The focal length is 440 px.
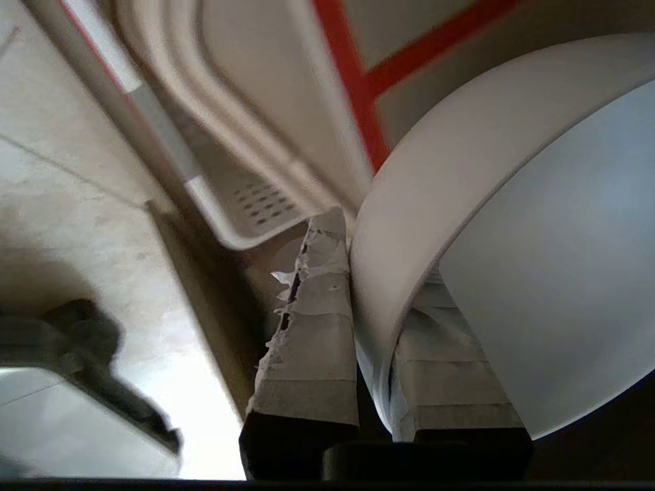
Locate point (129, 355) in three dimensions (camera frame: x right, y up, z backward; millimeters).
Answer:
(-332, -185, -735)

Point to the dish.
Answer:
(603, 225)

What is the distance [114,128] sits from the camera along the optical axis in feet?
1.54

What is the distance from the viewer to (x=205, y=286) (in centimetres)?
44.8

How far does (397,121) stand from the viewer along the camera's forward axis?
0.17 meters

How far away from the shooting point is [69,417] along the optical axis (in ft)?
1.43

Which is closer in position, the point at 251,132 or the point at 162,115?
the point at 251,132

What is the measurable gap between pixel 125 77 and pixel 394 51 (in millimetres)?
231

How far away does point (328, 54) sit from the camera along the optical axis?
14.6cm

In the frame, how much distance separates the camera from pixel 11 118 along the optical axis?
508 millimetres

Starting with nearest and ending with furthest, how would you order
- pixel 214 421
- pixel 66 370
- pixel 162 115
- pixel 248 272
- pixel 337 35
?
pixel 337 35
pixel 162 115
pixel 66 370
pixel 248 272
pixel 214 421

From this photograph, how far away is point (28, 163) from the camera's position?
1.761 feet

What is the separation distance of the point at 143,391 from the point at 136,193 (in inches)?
14.94

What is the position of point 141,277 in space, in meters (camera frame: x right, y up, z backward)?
(-0.287, -0.049, -0.678)

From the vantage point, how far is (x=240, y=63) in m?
0.22

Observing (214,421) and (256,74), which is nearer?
(256,74)

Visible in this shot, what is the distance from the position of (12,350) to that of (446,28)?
1.456ft

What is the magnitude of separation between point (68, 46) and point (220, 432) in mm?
769
